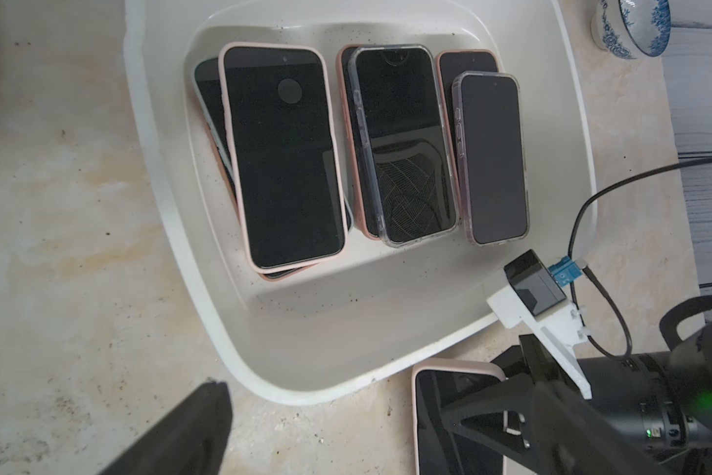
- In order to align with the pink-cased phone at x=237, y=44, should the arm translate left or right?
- left
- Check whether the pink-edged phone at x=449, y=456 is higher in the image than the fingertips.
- no
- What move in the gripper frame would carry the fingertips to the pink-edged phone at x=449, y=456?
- right 7.1 centimeters, down 22.9 centimeters, forward 10.0 centimeters
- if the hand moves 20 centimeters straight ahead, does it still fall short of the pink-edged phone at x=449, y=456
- no
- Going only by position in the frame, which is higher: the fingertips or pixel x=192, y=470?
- the fingertips
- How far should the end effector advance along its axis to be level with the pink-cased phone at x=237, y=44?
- 18.8 centimeters
